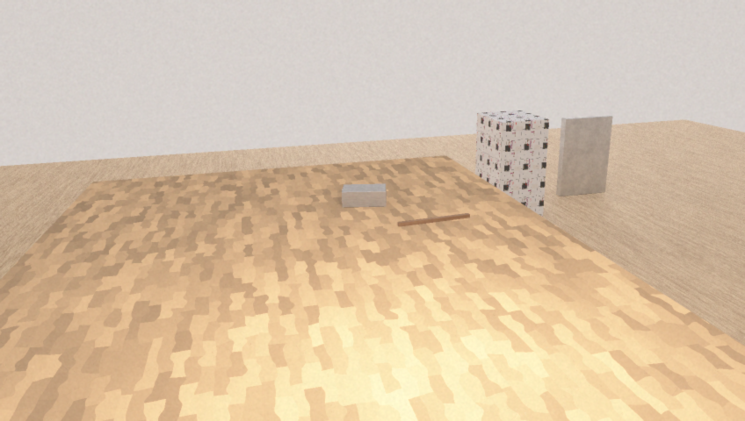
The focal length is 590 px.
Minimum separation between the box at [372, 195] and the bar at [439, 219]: 11.4 cm
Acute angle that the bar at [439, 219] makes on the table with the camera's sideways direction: 17°
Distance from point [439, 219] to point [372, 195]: 15.8 cm
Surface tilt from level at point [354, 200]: 90°
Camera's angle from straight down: 72°
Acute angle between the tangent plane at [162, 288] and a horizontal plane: 0°
